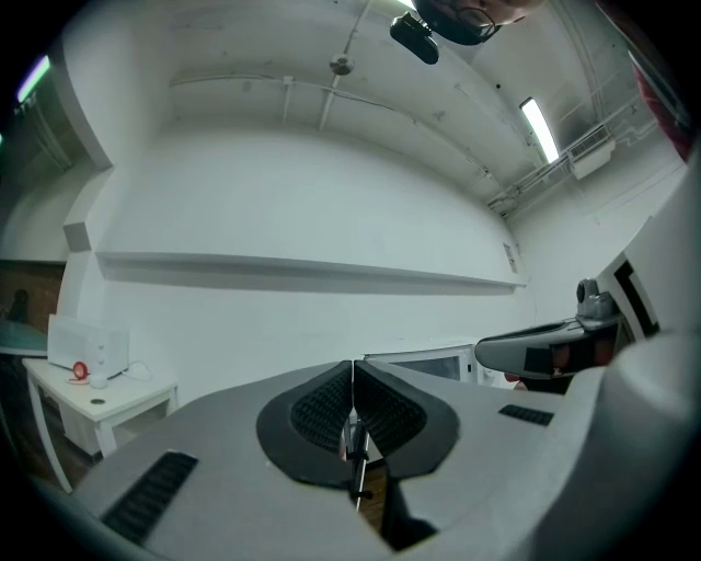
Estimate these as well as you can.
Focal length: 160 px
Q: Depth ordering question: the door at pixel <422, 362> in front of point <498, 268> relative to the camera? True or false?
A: True
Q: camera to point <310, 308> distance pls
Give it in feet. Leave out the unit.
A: 3.3
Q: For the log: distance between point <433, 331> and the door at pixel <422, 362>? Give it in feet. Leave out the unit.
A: 3.2
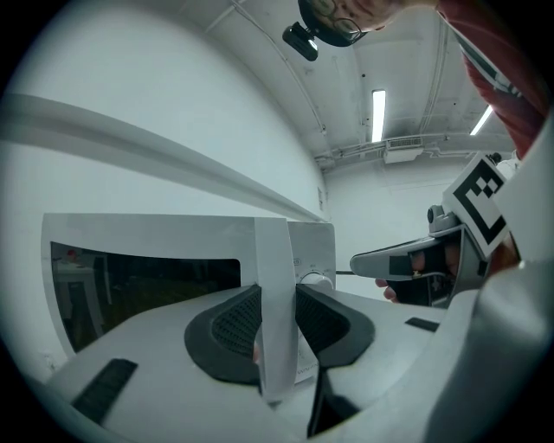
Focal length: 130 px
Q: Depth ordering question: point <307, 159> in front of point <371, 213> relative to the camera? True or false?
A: True
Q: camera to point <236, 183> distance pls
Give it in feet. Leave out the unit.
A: 3.4
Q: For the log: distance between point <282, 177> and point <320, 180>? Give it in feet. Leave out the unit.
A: 7.1
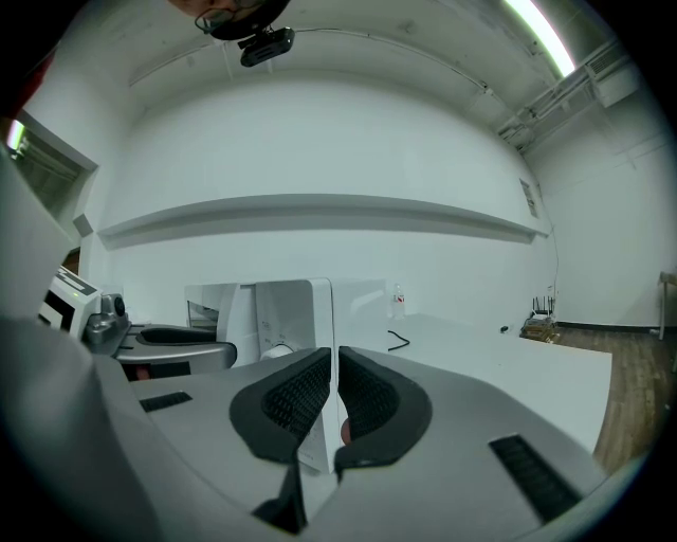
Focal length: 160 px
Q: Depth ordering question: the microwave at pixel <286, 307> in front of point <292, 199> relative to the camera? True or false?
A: True
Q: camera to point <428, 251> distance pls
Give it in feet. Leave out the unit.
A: 3.4
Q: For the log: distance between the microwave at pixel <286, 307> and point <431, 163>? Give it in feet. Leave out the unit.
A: 4.5
